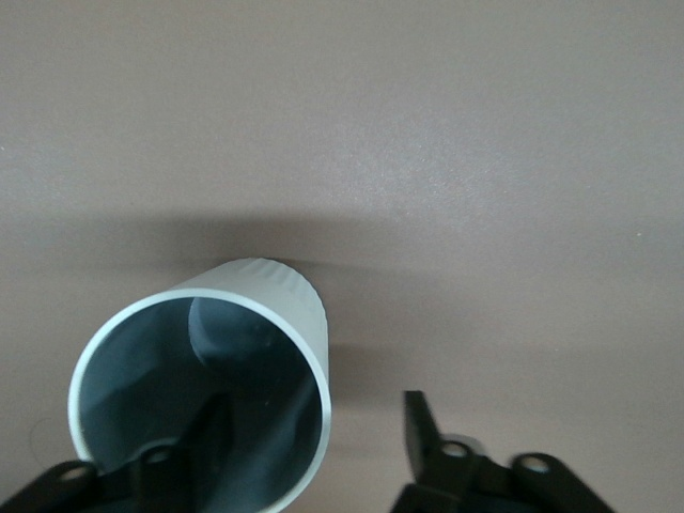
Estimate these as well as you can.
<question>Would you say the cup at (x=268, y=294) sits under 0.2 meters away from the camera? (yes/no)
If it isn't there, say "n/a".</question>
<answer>Yes</answer>
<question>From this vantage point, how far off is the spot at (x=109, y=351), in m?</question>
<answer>0.144 meters</answer>
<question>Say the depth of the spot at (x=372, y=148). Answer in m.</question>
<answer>0.209 meters</answer>
